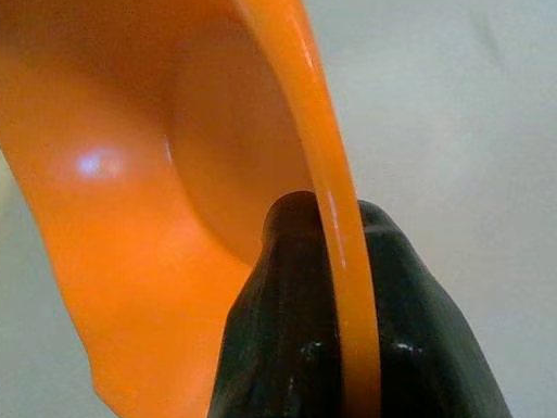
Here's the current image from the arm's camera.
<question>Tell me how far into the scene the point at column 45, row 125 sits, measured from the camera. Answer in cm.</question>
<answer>18.5cm</answer>
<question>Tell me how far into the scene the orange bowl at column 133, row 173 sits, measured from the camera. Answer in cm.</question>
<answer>19.1cm</answer>
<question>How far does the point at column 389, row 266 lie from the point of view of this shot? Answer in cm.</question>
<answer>6.3cm</answer>
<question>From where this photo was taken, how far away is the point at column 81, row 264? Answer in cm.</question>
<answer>19.5cm</answer>
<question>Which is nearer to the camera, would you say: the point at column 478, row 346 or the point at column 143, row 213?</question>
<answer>the point at column 478, row 346</answer>
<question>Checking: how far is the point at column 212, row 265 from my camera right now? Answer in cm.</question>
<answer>18.0cm</answer>
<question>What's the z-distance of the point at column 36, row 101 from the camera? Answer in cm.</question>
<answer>18.0cm</answer>
